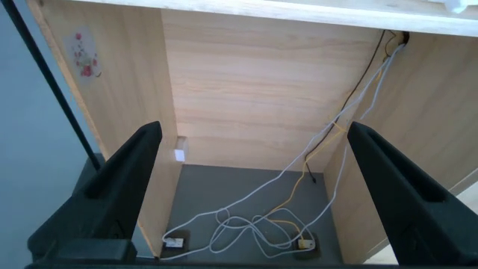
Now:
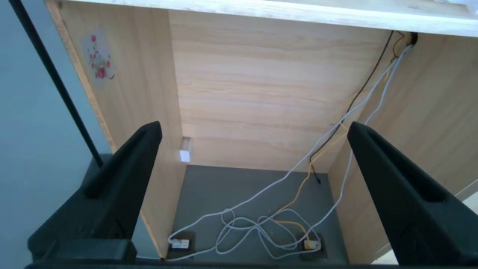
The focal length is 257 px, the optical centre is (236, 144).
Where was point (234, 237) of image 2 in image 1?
[228, 237]
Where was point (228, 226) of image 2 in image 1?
[222, 225]
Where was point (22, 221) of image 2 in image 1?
[18, 220]
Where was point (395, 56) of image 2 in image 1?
[387, 55]
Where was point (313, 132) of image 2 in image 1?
[307, 131]
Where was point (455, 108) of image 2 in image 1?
[445, 107]
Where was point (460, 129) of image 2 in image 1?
[449, 128]
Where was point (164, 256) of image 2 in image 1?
[158, 255]
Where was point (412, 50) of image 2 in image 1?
[404, 49]
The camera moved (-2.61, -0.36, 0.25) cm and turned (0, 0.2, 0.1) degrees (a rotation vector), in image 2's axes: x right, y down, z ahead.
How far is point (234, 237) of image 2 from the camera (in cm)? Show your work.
Match in image 1: (228, 237)
Lens distortion: small
Corrected for the turn = (228, 237) rotated by (0, -0.2, -0.1) degrees = (227, 237)
Parallax in x = 227 - 234 = -7 px, too small to triangulate
Depth ≈ 108.5 cm
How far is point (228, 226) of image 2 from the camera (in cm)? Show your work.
Match in image 1: (222, 225)
Lens distortion: small
Corrected for the turn = (222, 225) rotated by (0, -0.2, -0.1) degrees = (221, 225)
Parallax in x = 221 - 228 = -7 px, too small to triangulate
Depth ≈ 111.0 cm
